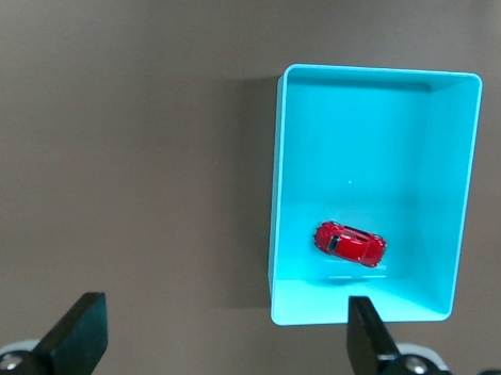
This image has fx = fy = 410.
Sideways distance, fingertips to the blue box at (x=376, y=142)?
Right 179 millimetres.
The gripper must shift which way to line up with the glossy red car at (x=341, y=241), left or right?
Right.
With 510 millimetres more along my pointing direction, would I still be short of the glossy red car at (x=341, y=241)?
Nope.
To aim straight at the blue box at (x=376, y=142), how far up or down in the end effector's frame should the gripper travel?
Up 30 millimetres.
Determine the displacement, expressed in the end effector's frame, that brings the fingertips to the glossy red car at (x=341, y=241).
Right 122 millimetres, down 92 millimetres, forward 354 millimetres.
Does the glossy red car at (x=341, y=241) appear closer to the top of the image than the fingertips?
Yep.
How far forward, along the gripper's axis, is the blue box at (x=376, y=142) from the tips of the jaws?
408 millimetres.
